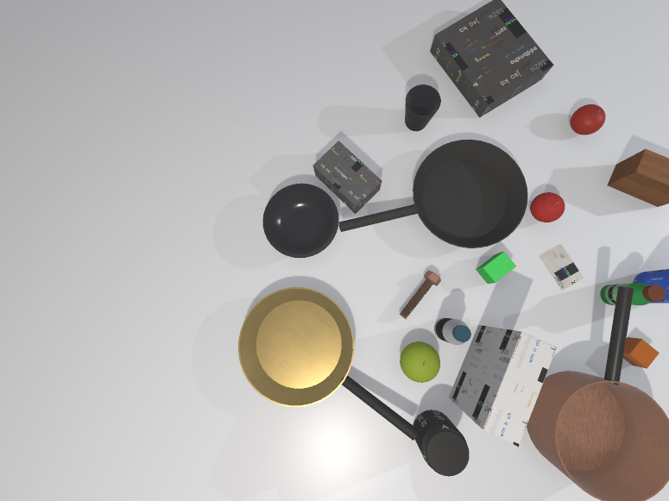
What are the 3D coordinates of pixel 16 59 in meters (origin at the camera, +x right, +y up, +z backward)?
(-0.816, 0.489, -0.923)

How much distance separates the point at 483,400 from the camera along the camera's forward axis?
0.602 m

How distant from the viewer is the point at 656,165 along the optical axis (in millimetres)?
730

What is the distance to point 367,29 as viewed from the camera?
2.930 feet

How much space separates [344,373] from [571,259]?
0.544 m

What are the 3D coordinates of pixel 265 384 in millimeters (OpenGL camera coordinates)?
(-145, -279, -756)

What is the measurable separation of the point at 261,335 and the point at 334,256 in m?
0.235

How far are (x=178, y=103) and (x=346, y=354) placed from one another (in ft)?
2.354

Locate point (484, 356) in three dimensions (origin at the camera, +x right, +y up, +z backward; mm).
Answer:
(277, -197, -675)

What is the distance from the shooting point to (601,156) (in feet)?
2.695

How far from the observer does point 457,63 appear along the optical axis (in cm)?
80.9

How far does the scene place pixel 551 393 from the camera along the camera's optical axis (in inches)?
27.31

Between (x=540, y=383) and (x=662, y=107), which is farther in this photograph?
(x=662, y=107)

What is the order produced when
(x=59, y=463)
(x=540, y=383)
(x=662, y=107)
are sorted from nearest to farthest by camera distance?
(x=540, y=383), (x=59, y=463), (x=662, y=107)

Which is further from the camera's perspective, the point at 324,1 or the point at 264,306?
the point at 324,1

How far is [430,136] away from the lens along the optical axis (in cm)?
84.5

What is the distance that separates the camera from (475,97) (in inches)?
32.19

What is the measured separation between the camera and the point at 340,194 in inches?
30.99

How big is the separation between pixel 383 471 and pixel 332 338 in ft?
0.934

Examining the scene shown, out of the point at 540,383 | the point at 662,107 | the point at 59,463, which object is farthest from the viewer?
the point at 662,107

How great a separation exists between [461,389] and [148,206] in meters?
0.792

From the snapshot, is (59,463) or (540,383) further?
(59,463)

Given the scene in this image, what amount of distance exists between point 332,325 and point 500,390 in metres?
0.345
